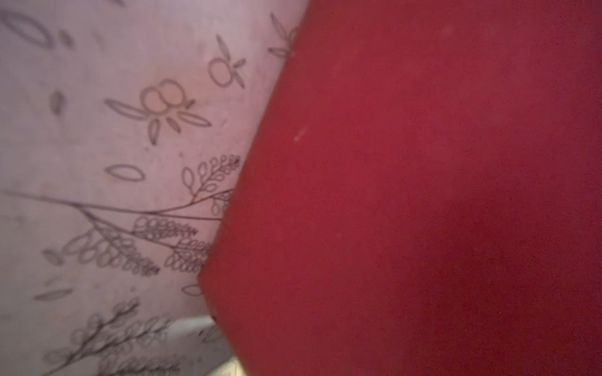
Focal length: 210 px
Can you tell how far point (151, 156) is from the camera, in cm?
approximately 4.8 cm
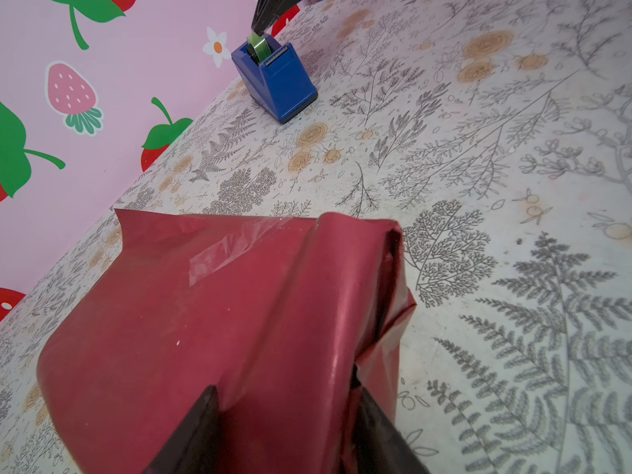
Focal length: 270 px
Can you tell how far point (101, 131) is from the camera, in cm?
approximately 44.5 cm
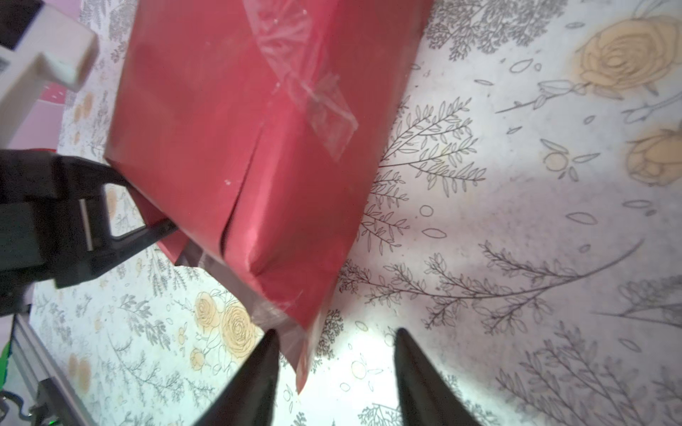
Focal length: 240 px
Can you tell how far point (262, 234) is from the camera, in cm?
approximately 7.7 cm
